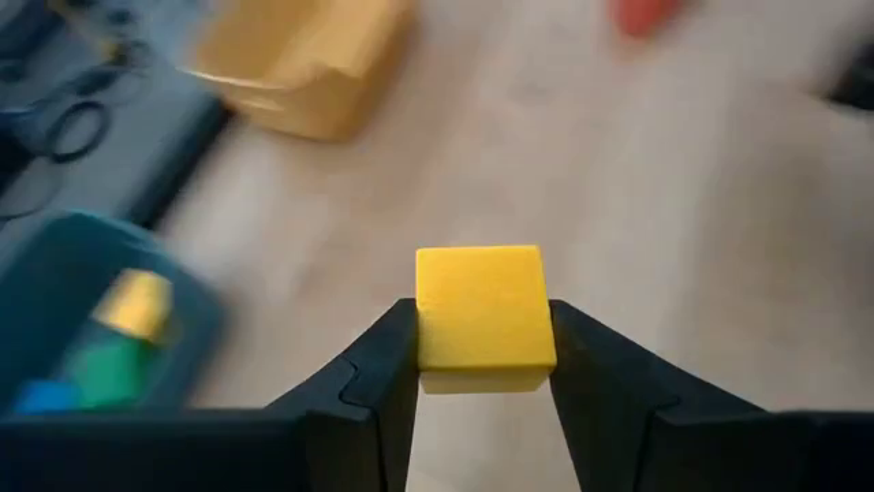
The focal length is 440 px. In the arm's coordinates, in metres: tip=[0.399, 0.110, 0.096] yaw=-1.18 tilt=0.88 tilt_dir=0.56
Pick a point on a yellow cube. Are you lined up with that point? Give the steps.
Yellow cube: at (484, 308)
Spot straight below the gripper: (481, 327)
Error right in the image ≈ 0.002 m
Error up in the image ≈ -0.001 m
Image right, in the arm's axes = (cos(yaw), sin(yaw)) = (cos(-1.18), sin(-1.18)) = (0.381, -0.925)
Image up, in the arm's axes = (-sin(yaw), cos(yaw)) = (0.925, 0.381)
Move = error right · image right + error up · image up = 0.002 · (0.381, -0.925) + (-0.001) · (0.925, 0.381) = (0.000, -0.002) m
Target = tip + move = (0.399, 0.110) + (0.000, -0.002) = (0.399, 0.108) m
Length of the move = √(0.000² + (-0.002)²) = 0.002 m
Lined up (within 0.02 m)? 0.002 < 0.02, so yes
